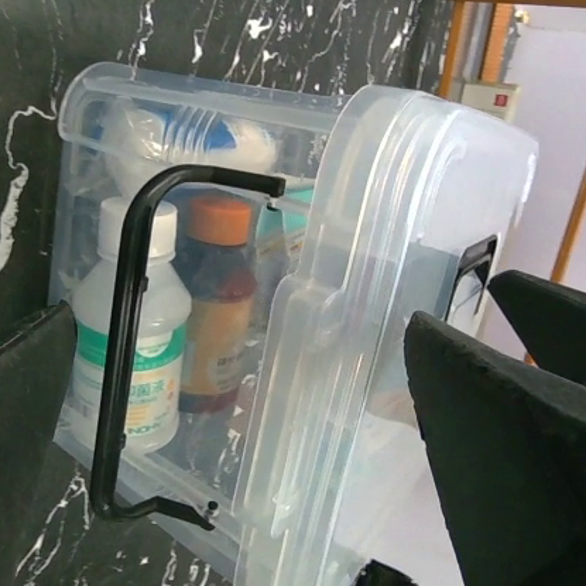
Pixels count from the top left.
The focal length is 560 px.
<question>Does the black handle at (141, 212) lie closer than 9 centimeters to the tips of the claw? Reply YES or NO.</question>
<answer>YES.</answer>
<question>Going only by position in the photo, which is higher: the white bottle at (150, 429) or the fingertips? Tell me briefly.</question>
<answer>In the photo, the fingertips appear higher than the white bottle at (150, 429).</answer>
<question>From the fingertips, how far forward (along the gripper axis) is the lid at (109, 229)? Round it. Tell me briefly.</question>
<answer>Still 5 centimeters.</answer>
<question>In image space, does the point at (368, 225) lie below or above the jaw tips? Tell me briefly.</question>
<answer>The point at (368, 225) appears above the jaw tips in the camera image.</answer>
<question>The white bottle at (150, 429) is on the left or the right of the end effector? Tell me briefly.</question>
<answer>Looks like left.</answer>
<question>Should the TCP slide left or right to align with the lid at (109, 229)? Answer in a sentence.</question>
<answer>I'd say left.</answer>
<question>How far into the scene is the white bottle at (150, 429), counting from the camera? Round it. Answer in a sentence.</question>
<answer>The depth is 22 centimeters.</answer>
